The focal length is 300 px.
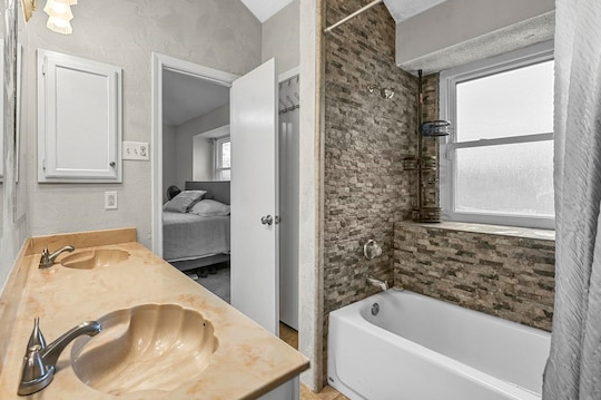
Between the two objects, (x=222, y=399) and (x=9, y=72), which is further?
(x=9, y=72)

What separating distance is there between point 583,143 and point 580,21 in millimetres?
259

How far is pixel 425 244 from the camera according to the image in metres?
1.94

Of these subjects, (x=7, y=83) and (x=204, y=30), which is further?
(x=204, y=30)

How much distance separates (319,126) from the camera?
1591 millimetres

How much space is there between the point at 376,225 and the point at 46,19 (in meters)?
2.20

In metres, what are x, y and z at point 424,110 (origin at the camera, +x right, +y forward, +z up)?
(0.93, 2.29, 0.68)

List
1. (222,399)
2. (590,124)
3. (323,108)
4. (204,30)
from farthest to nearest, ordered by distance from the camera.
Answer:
(204,30), (323,108), (590,124), (222,399)

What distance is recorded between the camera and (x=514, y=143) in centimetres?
197

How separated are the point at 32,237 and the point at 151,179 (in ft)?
2.18

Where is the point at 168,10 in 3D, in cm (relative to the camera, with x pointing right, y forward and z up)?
(-89, 194, 127)

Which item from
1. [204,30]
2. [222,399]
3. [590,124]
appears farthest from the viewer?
[204,30]

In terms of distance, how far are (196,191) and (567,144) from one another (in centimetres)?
492

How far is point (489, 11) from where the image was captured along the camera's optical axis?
5.43ft

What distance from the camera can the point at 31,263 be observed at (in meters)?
1.29

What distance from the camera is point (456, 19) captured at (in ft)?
5.79

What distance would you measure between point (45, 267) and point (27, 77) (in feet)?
3.14

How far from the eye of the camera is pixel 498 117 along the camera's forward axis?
2.05 m

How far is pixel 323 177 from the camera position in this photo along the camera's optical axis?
161 centimetres

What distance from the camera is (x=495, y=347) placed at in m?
1.67

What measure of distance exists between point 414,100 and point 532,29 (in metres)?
0.75

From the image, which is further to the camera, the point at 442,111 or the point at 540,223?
the point at 442,111

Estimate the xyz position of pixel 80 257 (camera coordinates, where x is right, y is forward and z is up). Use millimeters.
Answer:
(-1144, 1512, -299)
